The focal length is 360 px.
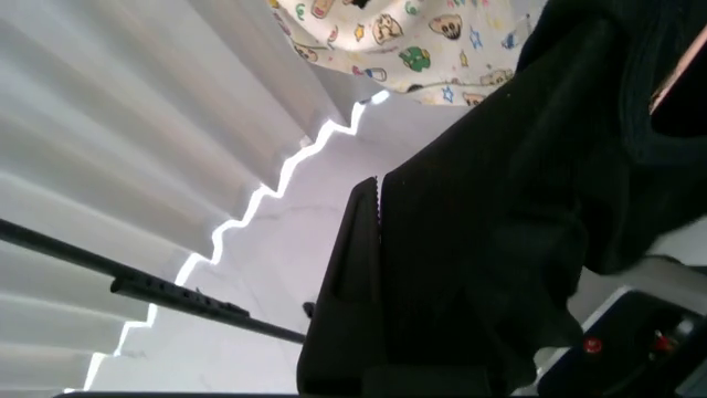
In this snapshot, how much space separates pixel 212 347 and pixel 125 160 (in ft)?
2.260

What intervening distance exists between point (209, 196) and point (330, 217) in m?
0.487

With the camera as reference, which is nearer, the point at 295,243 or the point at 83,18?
the point at 83,18

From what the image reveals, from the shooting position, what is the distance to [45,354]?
1.263 metres

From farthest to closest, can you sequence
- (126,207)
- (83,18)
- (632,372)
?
(126,207), (83,18), (632,372)

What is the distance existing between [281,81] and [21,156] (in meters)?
0.765

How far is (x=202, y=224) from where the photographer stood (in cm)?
145.7

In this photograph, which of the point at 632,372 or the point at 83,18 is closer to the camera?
the point at 632,372

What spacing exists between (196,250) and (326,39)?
1137 mm

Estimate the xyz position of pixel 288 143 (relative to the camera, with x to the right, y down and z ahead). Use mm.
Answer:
(-256, -242, 1482)

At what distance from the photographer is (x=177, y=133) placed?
3.833ft

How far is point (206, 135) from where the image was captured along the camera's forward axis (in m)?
1.230

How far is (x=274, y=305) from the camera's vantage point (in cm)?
124.4

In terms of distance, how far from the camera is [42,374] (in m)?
1.287

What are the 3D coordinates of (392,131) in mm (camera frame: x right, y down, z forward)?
(162, -275, 1397)

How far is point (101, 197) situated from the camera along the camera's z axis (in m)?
1.109

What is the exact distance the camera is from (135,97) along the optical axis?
1.026 metres

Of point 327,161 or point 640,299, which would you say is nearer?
point 640,299

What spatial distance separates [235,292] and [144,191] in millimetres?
481

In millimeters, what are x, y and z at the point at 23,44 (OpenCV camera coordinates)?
(-742, -357, 807)

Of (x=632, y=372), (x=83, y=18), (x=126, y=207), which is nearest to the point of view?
(x=632, y=372)

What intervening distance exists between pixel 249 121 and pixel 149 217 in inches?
19.18

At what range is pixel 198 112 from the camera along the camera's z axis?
1.167 m
